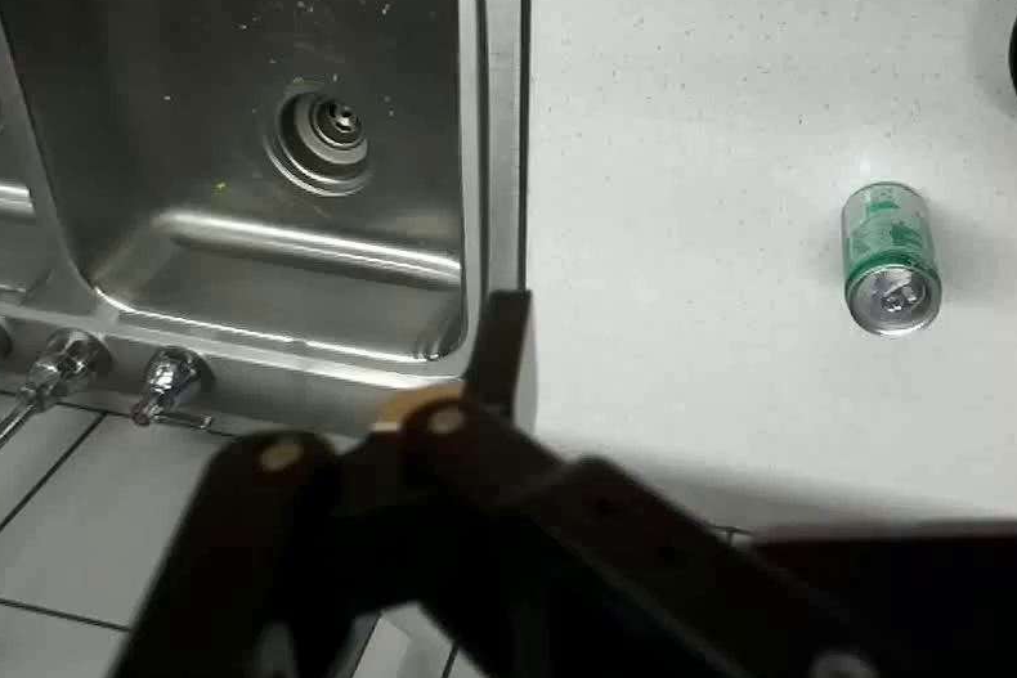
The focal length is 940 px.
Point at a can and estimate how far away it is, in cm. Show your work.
Pixel: (891, 270)
Opposite edges: (843, 260), (934, 256)
Apparent span = sqrt((934 - 843)**2 + (260 - 256)**2) = 91 px
True span ~ 5.3 cm
Depth = focal length * true span / apparent span = 940 * 5.3 / 91 = 54.7 cm
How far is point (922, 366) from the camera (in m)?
0.712
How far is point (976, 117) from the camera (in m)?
0.604
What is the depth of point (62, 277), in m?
0.848
